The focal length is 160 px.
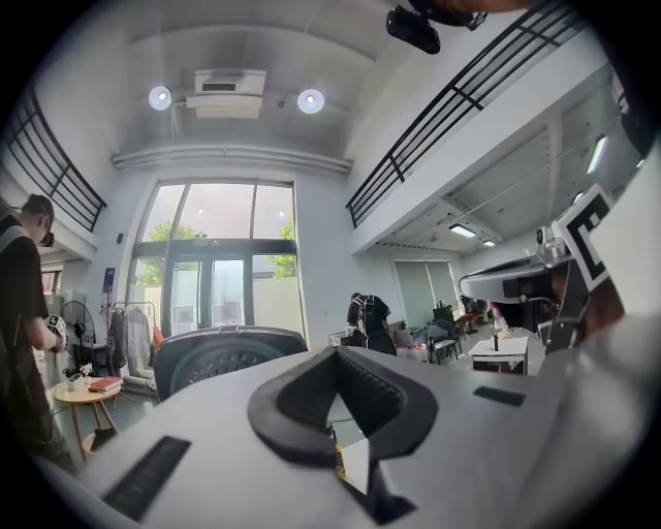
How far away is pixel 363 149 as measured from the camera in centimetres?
312.5

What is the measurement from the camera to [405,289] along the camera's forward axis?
3745 mm

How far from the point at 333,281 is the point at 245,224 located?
2193mm

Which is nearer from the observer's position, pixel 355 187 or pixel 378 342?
pixel 378 342

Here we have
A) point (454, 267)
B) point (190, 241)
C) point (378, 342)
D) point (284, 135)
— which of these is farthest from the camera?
point (454, 267)

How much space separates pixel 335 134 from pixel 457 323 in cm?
621.6

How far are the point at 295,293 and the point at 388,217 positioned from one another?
7.179ft

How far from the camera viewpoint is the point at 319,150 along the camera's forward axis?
12.248 ft

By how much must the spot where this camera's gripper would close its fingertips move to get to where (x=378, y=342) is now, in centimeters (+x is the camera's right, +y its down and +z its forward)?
(50.6, 81.6, 156.8)

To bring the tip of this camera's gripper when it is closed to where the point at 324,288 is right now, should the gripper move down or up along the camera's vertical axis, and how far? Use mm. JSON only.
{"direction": "down", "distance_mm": 346}

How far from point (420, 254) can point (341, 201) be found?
2.818 meters

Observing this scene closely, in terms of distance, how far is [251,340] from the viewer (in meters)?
0.222

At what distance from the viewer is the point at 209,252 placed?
249.8cm

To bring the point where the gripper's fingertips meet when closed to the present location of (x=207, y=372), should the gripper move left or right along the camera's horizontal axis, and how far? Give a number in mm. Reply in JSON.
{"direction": "left", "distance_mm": 209}

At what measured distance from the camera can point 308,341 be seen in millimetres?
2585

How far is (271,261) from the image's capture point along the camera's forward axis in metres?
3.004

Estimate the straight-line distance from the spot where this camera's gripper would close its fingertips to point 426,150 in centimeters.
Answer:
275.0

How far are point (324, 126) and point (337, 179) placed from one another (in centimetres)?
150.8

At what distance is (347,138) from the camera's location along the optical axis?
3.375 m

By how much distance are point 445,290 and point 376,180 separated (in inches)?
162.60

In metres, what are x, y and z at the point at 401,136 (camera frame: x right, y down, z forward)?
(1.120, -2.202, 2.034)

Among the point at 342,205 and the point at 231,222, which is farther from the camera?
the point at 342,205

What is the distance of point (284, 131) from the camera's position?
128.08 inches

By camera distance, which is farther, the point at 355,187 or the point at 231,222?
the point at 355,187

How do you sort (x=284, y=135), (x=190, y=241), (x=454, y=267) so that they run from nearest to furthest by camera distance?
(x=190, y=241) < (x=284, y=135) < (x=454, y=267)

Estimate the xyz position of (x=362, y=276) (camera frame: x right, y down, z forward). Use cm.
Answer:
(60.1, 18.2, 334.0)

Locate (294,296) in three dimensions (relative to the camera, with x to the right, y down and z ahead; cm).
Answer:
(-77.1, 54.9, 296.7)
